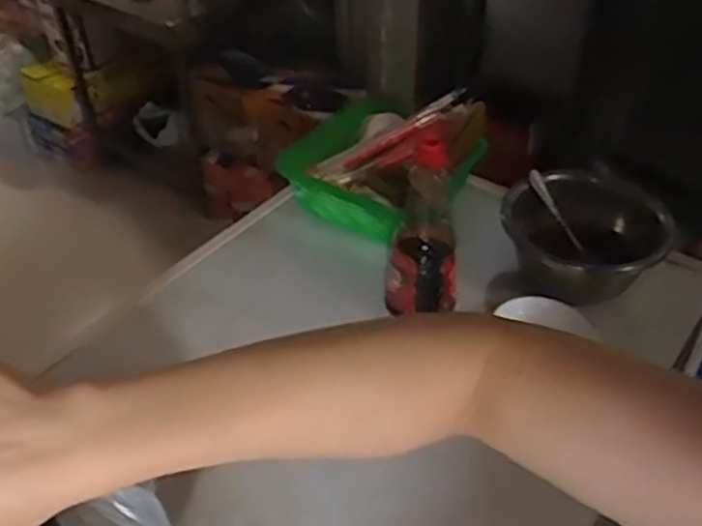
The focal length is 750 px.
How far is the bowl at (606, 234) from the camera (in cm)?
83.5
